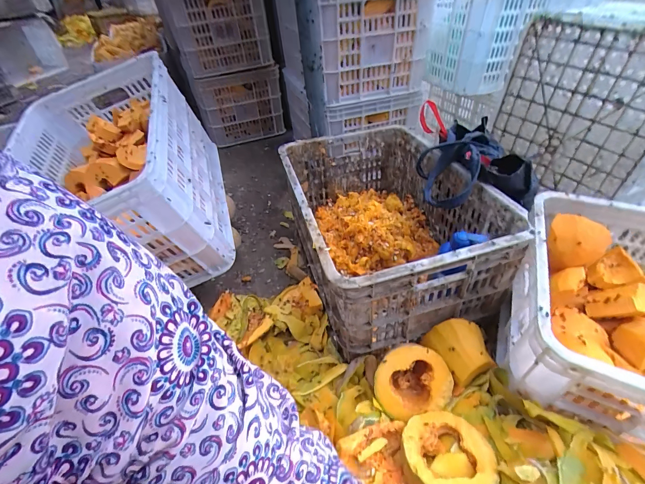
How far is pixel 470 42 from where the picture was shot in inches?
42.04

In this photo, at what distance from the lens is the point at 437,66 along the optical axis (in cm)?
119.2

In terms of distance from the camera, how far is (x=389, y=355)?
526 millimetres

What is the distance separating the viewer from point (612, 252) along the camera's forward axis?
61.1cm

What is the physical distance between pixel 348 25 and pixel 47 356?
46.69 inches

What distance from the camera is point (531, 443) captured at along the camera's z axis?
43.3cm

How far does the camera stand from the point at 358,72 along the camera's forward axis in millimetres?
1043

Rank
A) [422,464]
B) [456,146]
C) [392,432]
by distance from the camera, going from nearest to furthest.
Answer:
[422,464] < [392,432] < [456,146]

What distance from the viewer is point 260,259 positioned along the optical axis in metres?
0.94

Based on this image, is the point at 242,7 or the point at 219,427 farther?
the point at 242,7

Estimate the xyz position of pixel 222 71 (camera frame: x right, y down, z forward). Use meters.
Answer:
(-0.473, -0.805, 1.498)

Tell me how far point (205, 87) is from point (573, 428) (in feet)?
5.41

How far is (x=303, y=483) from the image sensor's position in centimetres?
20.2

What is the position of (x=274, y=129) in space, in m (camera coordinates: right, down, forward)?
(-0.256, -0.595, 1.671)

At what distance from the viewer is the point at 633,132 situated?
65.4cm

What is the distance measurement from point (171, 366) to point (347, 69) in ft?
3.56

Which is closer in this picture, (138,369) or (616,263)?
(138,369)

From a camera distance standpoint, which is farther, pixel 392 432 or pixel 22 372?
pixel 392 432

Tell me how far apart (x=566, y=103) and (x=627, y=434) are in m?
0.69

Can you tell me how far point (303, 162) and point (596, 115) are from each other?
69.6 cm

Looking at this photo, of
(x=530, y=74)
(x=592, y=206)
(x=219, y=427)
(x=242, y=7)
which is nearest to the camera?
(x=219, y=427)

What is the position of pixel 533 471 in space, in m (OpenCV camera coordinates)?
(0.258, 0.281, 0.387)

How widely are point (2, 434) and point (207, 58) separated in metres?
1.72
